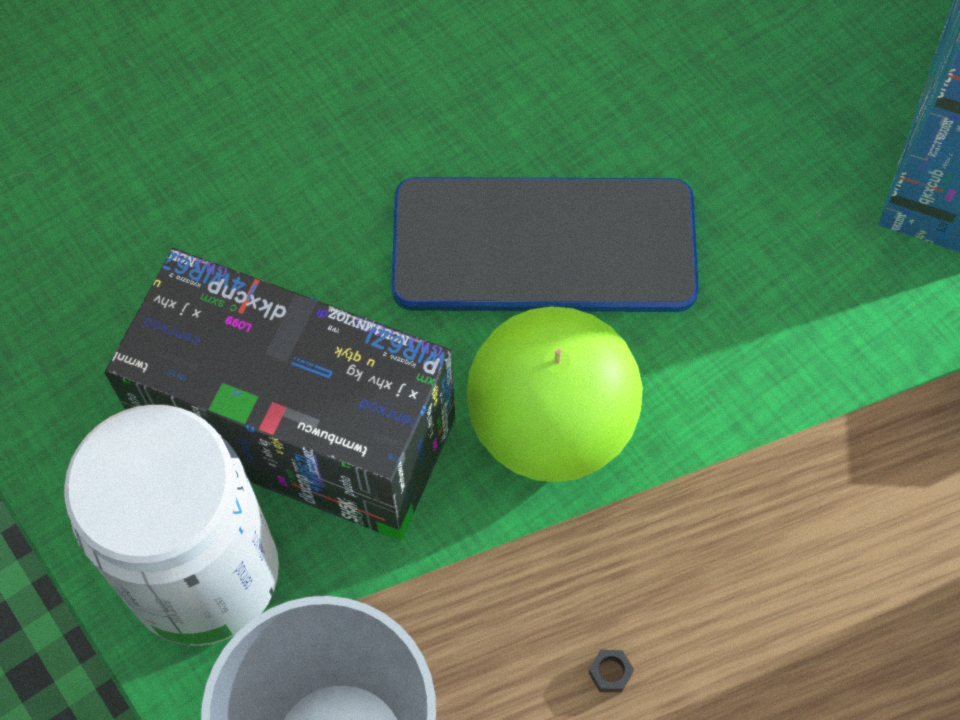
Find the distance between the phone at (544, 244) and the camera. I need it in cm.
71.7 centimeters
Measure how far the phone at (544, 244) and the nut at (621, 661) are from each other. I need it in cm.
19.8 centimeters
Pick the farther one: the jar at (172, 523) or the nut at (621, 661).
The nut
